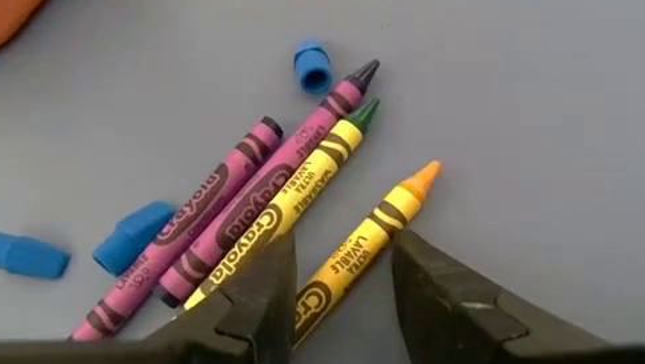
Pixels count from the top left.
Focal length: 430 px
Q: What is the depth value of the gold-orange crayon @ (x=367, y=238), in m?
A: 0.109
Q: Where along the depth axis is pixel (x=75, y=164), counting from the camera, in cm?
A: 14.4
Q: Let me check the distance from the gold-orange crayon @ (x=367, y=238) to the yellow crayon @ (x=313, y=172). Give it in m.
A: 0.023
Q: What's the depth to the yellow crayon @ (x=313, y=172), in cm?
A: 11.8
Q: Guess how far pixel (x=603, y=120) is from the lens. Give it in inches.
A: 4.5
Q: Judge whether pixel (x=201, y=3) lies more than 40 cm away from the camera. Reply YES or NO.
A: NO
